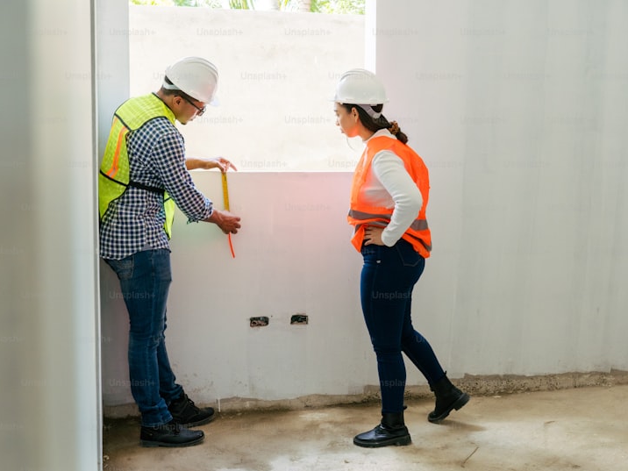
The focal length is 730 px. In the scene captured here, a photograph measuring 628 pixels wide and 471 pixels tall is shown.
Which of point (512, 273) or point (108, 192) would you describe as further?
point (512, 273)

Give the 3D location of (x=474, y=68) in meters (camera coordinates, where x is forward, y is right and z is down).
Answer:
(3.77, 0.84, -0.87)

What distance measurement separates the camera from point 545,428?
350 centimetres

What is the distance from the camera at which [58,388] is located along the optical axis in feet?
5.15

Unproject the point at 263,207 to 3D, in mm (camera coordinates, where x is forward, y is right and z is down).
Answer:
(3629, -248, -139)

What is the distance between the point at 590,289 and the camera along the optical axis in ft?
13.3

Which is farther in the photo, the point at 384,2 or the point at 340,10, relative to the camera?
the point at 340,10

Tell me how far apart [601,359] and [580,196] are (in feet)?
3.12

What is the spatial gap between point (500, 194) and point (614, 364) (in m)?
1.24

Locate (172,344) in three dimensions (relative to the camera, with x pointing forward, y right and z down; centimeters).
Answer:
(360, -69, 53)

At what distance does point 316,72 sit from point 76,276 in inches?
312

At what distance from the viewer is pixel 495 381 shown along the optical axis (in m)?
4.00

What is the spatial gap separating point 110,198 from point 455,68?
1.85 metres

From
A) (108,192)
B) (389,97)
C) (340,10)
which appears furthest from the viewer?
(340,10)

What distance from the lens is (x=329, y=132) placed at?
10033 mm

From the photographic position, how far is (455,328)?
12.8 feet

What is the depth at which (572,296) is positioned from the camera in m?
4.04

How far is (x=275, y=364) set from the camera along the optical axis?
373cm

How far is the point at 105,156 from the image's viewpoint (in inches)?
123

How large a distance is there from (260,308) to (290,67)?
631 centimetres

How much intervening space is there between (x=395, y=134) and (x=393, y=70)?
0.61 meters

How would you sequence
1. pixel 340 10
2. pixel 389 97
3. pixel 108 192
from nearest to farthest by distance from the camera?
1. pixel 108 192
2. pixel 389 97
3. pixel 340 10

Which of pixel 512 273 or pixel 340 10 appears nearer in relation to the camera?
pixel 512 273
